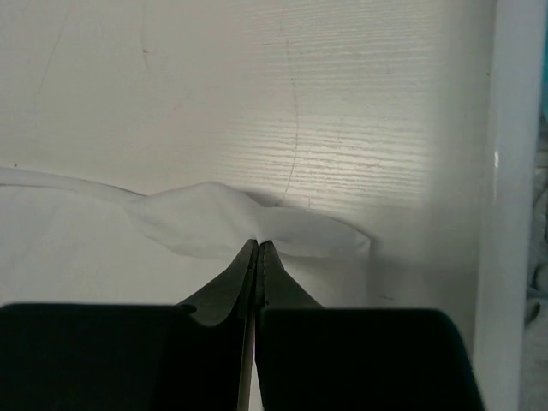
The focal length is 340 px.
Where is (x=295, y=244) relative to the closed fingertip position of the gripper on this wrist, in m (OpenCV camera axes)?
(0.021, 0.006, 0.080)

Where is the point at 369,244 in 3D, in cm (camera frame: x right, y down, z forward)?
(6.3, 2.2, 22.1)

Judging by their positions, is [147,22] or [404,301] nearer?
[404,301]

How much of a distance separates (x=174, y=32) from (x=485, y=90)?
225mm

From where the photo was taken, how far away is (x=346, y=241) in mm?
222

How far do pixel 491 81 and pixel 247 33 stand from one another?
0.536ft

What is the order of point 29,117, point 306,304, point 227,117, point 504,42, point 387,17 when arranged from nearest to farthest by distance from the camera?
point 306,304, point 504,42, point 387,17, point 227,117, point 29,117

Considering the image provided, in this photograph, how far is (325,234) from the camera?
224mm

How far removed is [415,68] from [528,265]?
13.4cm

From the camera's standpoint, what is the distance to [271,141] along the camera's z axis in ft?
0.79

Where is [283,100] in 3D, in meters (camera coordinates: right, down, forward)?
(0.007, -0.078, 0.237)

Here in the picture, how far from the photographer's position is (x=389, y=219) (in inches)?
8.59

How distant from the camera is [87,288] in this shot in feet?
0.98

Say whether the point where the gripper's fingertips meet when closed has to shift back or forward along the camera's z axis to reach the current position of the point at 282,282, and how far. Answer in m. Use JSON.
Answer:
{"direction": "back", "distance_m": 0.054}

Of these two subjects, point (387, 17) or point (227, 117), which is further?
point (227, 117)

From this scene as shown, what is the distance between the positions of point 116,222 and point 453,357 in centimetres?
29.6

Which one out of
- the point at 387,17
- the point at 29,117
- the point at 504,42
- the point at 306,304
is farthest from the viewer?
the point at 29,117

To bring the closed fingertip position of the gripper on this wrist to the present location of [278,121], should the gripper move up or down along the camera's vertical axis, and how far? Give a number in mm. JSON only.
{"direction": "up", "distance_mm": 80}

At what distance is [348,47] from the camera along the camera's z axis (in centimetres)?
22.2

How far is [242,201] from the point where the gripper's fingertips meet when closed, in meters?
0.10

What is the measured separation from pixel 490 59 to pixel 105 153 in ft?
0.95

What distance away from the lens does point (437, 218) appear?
209 mm

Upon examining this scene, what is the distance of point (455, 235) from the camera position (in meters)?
0.21

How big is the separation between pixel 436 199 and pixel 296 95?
4.56 inches

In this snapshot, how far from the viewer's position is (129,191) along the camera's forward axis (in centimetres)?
28.0

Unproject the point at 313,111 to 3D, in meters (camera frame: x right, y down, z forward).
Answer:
(0.027, -0.068, 0.231)
